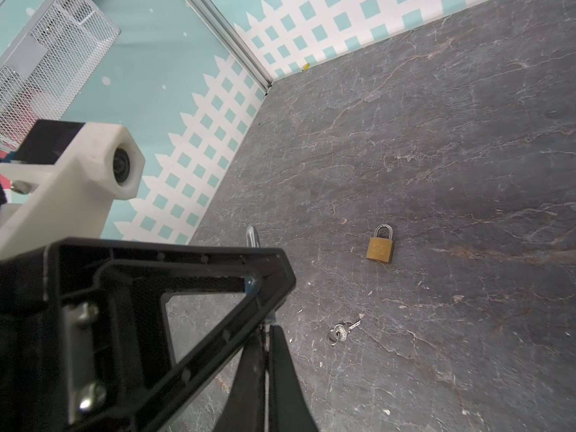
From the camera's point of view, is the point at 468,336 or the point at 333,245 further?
the point at 333,245

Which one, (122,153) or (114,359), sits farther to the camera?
(122,153)

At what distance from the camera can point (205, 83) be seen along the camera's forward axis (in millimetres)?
625

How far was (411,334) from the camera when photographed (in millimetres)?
240

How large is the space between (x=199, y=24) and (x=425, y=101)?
57.9 centimetres

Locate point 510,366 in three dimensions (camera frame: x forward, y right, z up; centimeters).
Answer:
(19.8, 16.2, -10.3)

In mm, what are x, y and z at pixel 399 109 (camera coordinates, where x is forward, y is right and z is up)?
(359, 157, 144)

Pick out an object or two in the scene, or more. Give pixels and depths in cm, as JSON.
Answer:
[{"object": "key", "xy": [340, 333], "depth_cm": 27.7}]

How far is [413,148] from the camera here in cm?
32.0

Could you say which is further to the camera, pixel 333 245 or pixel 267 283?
pixel 333 245

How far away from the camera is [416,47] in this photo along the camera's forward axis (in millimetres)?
389

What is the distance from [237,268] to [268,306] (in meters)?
0.017

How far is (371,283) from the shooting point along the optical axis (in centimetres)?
28.1

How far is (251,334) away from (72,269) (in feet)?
0.194

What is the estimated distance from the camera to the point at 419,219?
0.279 m

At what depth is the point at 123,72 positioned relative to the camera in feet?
1.640

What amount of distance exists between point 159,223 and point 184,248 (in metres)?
0.599

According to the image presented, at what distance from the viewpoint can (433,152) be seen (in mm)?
301
